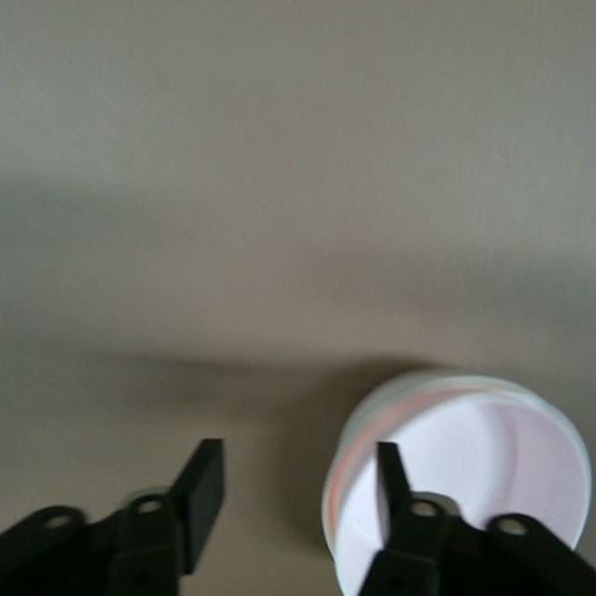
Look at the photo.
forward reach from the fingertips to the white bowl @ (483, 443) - 5.5 cm
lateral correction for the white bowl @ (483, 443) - right
